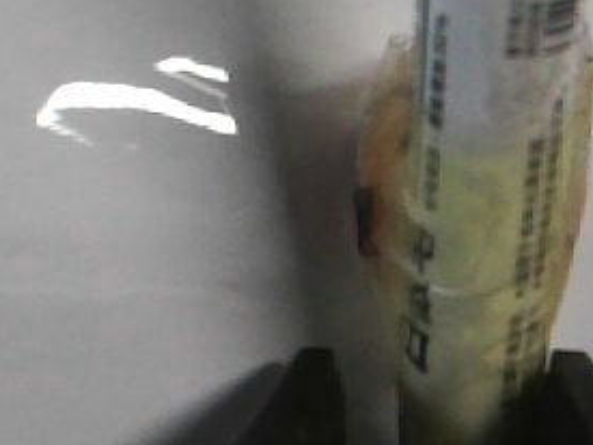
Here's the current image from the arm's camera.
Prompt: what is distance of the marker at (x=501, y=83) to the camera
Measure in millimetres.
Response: 86 mm.

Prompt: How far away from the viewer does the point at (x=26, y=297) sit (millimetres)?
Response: 107 mm.

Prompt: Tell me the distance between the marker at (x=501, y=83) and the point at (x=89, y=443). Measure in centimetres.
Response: 5.7 cm.

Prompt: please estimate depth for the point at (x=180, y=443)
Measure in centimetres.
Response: 11.7 cm.

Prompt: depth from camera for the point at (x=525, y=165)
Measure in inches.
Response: 3.6 in.

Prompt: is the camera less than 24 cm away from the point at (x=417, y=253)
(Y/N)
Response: Y.

